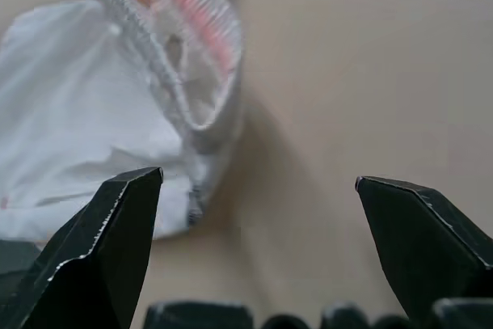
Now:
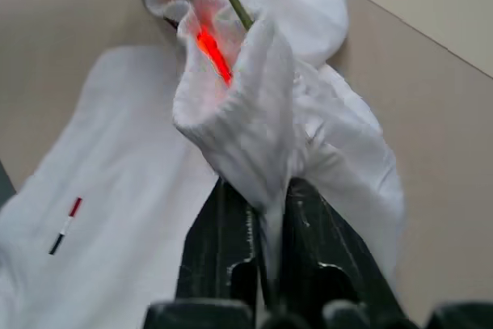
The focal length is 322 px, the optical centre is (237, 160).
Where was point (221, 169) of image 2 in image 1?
moved
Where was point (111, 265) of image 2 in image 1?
hidden
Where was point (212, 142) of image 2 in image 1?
moved
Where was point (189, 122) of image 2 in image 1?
moved
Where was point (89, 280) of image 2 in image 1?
hidden
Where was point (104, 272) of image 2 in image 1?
hidden
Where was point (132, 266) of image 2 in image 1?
hidden
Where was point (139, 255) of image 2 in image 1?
hidden
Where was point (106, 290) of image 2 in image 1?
hidden
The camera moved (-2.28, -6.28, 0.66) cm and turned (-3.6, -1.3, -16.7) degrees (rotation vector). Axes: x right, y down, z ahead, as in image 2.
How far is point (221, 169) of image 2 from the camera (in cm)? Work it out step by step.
Match in image 1: it moved, so can't triangulate
Depth by eye ≈ 6.6 cm
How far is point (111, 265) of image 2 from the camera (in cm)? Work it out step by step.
Match in image 1: hidden, so can't triangulate
Depth by eye ≈ 19.1 cm
